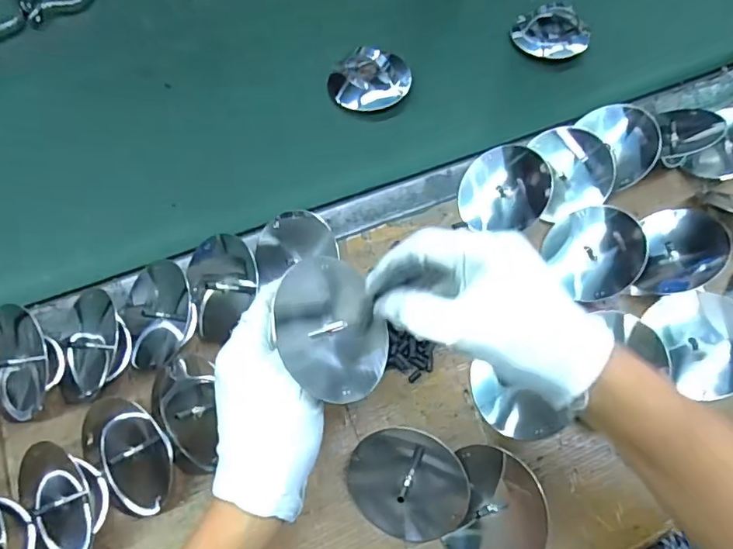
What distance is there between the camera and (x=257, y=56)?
54.6cm

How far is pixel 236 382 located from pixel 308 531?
0.524 feet

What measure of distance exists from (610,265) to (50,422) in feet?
1.49

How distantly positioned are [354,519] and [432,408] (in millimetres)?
100

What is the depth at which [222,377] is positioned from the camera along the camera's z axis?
0.28 metres

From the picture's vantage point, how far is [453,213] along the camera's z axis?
0.48 metres

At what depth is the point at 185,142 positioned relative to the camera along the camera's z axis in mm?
504

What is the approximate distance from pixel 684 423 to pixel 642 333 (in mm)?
128

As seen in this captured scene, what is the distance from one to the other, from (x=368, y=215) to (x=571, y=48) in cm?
31.9

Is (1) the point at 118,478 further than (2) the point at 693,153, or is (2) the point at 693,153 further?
(2) the point at 693,153

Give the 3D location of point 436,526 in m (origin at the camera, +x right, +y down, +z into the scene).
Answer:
(0.048, 0.173, 0.357)

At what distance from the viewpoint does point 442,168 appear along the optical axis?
50.5 centimetres

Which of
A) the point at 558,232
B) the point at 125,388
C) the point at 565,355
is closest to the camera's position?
the point at 565,355

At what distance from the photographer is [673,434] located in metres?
0.27

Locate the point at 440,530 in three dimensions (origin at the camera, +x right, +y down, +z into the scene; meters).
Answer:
(0.051, 0.175, 0.356)

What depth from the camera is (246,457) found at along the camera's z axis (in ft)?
0.90

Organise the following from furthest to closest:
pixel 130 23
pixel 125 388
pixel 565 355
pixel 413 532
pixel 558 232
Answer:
1. pixel 130 23
2. pixel 558 232
3. pixel 125 388
4. pixel 413 532
5. pixel 565 355

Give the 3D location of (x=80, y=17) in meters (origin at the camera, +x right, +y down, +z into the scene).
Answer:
(-0.307, -0.276, 0.559)

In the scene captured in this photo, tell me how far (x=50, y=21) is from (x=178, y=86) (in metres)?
0.17

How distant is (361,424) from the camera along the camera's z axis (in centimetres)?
40.4

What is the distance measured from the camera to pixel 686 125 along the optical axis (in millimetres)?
503

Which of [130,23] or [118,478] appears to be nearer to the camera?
[118,478]

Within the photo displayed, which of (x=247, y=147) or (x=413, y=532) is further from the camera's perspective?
(x=247, y=147)
